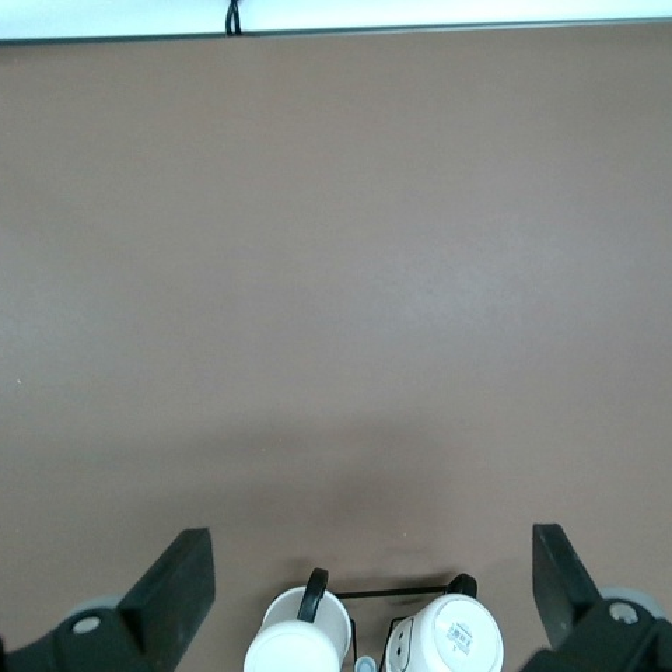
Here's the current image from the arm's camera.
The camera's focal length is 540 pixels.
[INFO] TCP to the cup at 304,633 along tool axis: 29.1 centimeters.
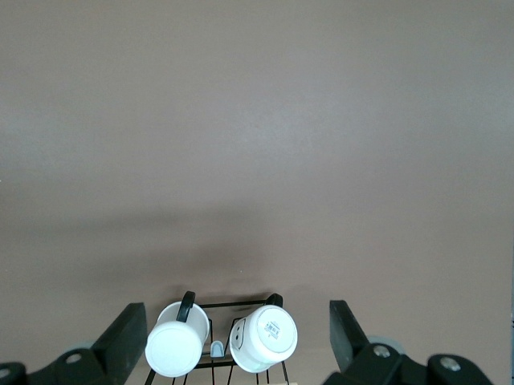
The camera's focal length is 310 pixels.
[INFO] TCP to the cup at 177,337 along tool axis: 28.1 centimeters.
